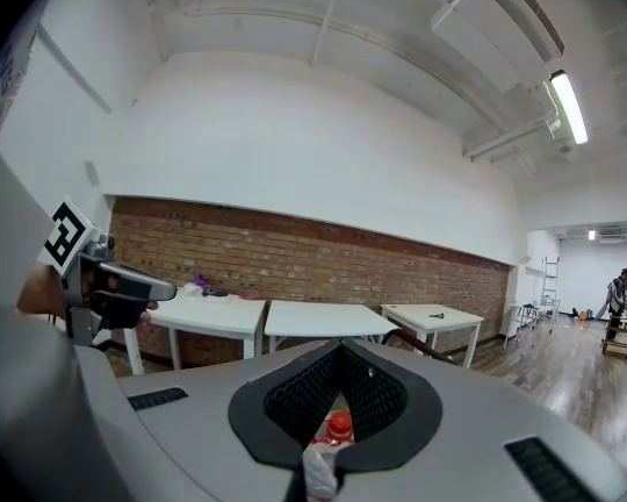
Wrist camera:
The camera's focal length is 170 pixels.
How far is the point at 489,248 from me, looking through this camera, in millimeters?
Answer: 1690 millimeters
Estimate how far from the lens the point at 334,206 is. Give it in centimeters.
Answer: 134.8 centimeters
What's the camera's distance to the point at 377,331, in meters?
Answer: 0.908 meters
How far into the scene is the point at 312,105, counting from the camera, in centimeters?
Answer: 132.1 centimeters
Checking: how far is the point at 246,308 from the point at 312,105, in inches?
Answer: 67.7 inches
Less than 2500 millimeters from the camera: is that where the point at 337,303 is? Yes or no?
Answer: Yes
